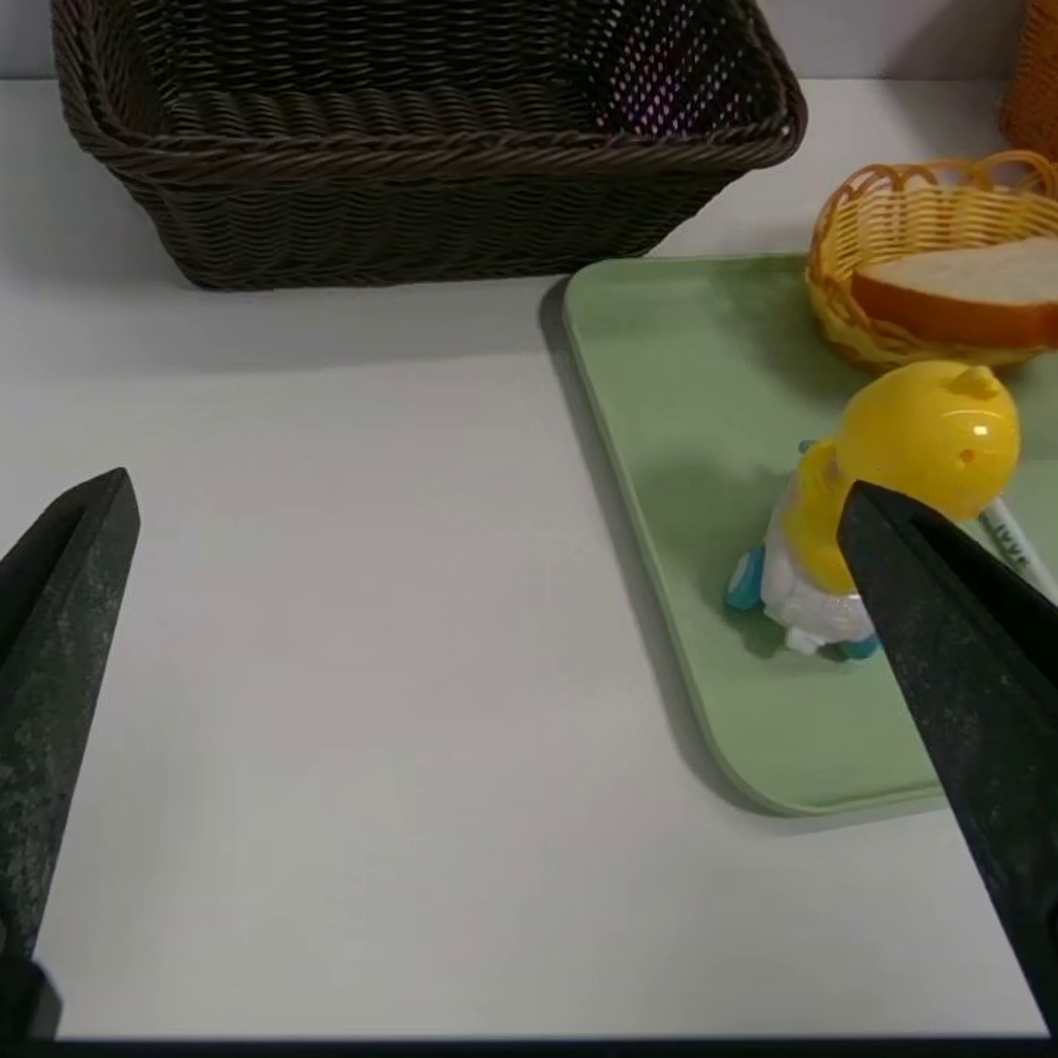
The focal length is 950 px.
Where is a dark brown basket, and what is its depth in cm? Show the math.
Position in the image: (541, 171)
Edges: (80, 144), (798, 144)
Size in the image = 798 - 80 = 718 px
Real size ≈ 27.5 cm
Distance from the camera = focal length × real size / size in the image = 950 × 27.5 / 718 = 36.4 cm
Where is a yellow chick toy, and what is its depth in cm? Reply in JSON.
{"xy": [926, 443], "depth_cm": 28.6}
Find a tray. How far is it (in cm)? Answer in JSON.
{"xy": [717, 384], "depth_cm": 43.6}
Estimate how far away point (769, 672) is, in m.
0.360
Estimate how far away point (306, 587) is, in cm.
36.0
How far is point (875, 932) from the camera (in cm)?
31.4
